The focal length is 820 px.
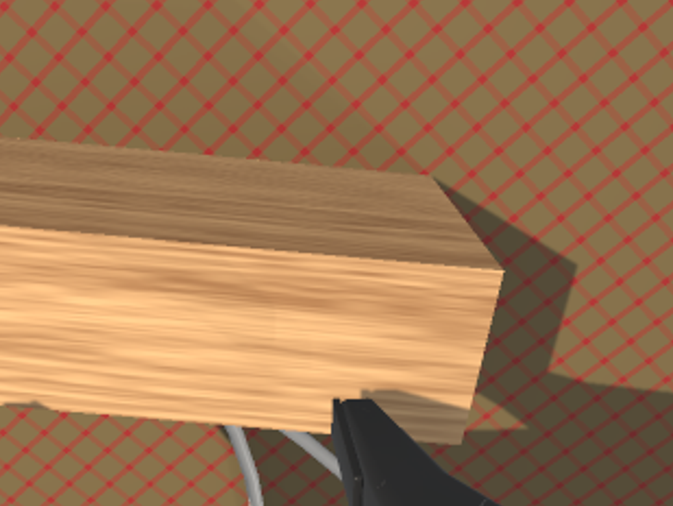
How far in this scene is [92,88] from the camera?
0.704 ft

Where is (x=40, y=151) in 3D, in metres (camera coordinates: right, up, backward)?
(-0.078, 0.027, -0.209)

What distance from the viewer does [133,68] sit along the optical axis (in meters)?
0.214

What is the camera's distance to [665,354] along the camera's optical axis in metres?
0.273

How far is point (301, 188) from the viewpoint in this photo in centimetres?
21.2

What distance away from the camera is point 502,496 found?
0.288 m

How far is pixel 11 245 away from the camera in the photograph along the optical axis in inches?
6.46

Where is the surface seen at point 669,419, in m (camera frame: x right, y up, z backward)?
(0.103, -0.052, -0.283)

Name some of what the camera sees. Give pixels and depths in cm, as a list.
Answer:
- block (184, 288): 17.3 cm

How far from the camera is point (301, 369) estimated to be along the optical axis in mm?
185

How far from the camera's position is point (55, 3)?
0.670 feet
